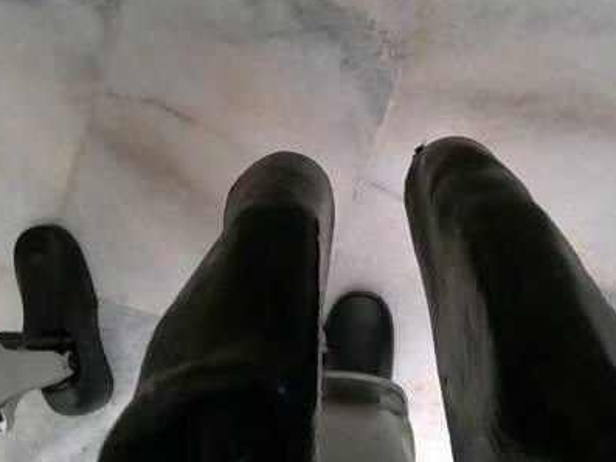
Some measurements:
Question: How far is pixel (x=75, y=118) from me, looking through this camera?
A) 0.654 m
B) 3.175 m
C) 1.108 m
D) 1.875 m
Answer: A)

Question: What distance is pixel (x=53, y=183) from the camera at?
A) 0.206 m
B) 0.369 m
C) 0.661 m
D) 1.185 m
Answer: C)

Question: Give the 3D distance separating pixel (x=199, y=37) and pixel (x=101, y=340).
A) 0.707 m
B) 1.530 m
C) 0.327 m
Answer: C)

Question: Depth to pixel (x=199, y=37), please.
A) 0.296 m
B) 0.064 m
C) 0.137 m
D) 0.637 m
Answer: D)

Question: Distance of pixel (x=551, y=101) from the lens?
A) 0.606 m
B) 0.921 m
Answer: A)

